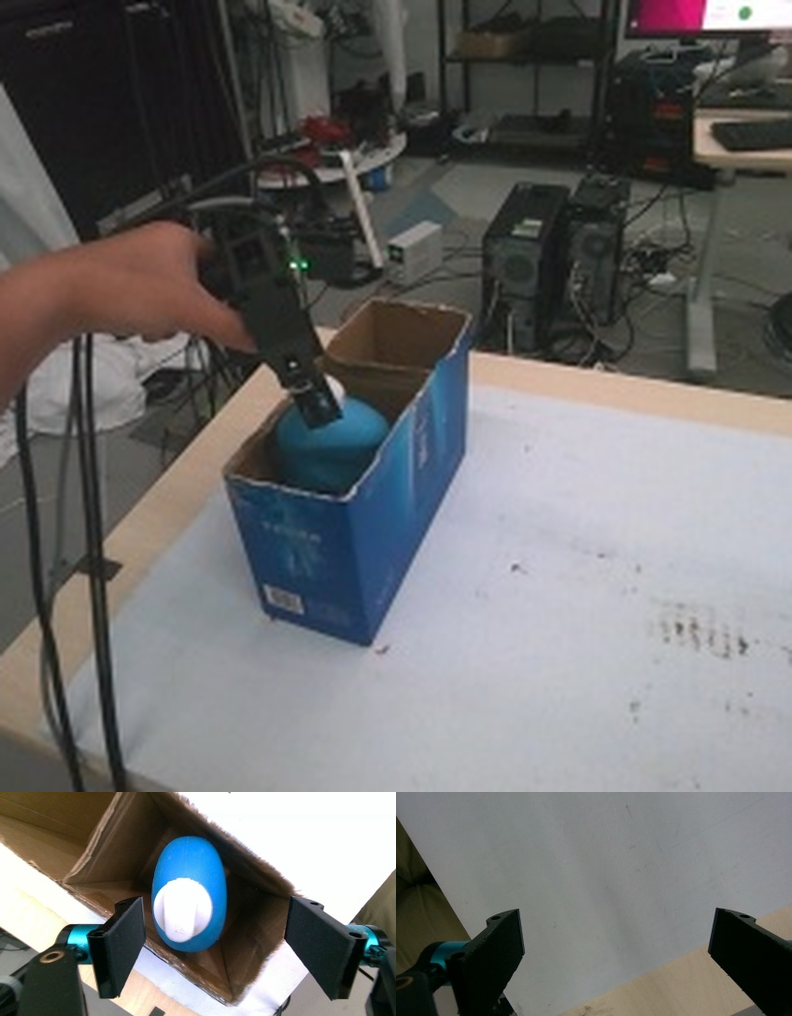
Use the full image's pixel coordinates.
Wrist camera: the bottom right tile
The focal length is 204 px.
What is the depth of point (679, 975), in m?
0.26
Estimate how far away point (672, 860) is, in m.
0.23
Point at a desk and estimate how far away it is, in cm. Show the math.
Pixel: (620, 862)
Opposite edges: (450, 904), (785, 904)
Size in pixels = 785 - 450 = 335 px
Actual size: about 39.1 cm
Depth = focal length * actual size / size in pixels = 204 * 39.1 / 335 = 23.8 cm
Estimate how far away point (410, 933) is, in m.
0.35
